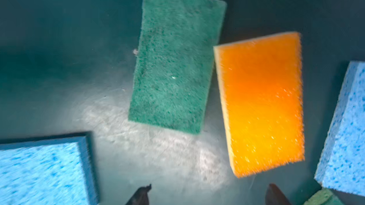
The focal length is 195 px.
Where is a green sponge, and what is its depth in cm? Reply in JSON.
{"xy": [176, 60], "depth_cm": 17.5}
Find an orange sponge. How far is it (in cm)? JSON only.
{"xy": [260, 102], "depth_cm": 17.5}
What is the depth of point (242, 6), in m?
0.187
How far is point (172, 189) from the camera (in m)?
0.215
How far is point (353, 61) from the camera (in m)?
0.189
